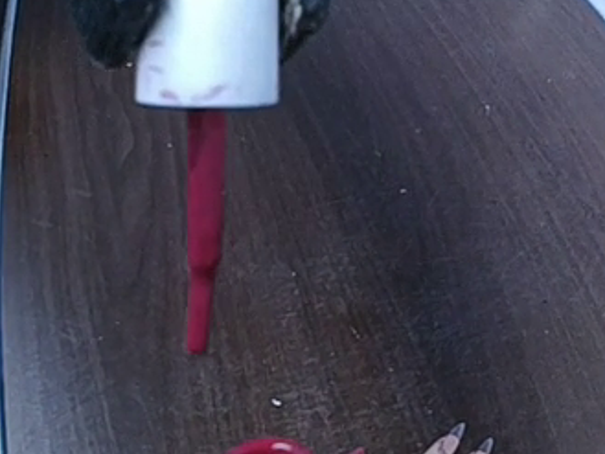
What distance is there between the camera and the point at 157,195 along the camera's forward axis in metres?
0.420

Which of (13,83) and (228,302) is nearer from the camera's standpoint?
(228,302)

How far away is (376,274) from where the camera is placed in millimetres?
413

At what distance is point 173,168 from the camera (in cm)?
43.8

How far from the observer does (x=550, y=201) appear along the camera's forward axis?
492 mm

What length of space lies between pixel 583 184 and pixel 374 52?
0.225 m

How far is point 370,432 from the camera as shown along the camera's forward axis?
0.345 metres

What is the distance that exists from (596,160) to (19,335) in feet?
1.651

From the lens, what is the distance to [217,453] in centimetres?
32.1

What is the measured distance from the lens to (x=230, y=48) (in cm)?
6.3

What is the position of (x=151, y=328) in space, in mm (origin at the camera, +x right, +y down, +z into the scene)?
(-89, 59, 359)

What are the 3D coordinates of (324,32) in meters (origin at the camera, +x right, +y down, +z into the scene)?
(0.022, -0.185, 0.574)

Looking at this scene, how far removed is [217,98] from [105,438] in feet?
0.973

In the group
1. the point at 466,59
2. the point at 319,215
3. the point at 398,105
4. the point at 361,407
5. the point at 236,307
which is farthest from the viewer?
the point at 466,59

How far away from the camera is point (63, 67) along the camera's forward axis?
486 millimetres

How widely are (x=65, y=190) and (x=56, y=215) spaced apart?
0.075 ft

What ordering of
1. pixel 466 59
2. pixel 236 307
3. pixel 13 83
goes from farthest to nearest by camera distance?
1. pixel 466 59
2. pixel 13 83
3. pixel 236 307

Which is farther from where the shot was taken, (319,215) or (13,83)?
(13,83)

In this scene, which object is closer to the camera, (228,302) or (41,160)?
(228,302)

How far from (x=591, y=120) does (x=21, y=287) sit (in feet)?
1.757

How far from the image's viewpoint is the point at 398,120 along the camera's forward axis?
1.684 ft

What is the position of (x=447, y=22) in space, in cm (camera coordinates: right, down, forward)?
(15.5, -21.8, 63.2)
